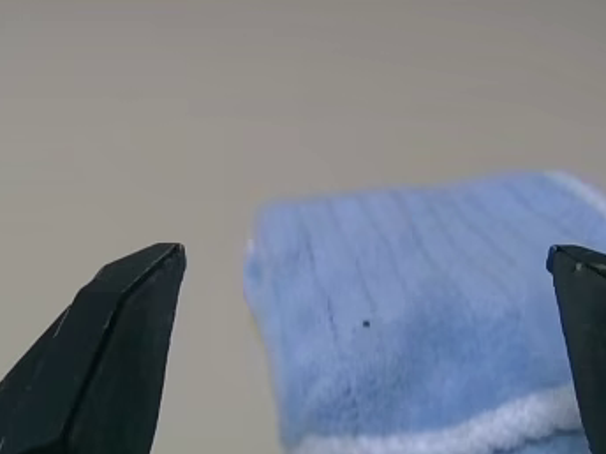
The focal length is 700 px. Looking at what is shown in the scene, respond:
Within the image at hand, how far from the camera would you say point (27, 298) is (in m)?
0.285

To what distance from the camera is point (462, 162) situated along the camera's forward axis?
1.256 feet

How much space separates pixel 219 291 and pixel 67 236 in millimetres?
91

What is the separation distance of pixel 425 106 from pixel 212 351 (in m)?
0.263

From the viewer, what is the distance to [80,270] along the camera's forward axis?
301 mm

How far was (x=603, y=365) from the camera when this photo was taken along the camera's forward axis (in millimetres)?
105

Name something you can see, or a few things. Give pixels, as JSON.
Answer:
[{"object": "folded light blue towel", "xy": [458, 317]}]

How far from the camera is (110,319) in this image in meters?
0.096

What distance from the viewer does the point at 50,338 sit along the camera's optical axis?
0.304 ft

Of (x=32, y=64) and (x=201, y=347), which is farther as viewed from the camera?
(x=32, y=64)

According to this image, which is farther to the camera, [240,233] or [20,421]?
[240,233]

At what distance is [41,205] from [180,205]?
0.074 meters

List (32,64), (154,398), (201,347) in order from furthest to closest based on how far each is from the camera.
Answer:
(32,64) > (201,347) > (154,398)

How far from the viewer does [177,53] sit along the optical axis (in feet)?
1.888

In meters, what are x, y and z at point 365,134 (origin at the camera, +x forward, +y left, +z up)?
(0.418, -0.038, 0.055)

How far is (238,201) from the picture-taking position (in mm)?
352

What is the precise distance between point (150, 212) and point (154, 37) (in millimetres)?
326

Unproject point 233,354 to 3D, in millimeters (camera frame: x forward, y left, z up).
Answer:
(250, 25, -46)
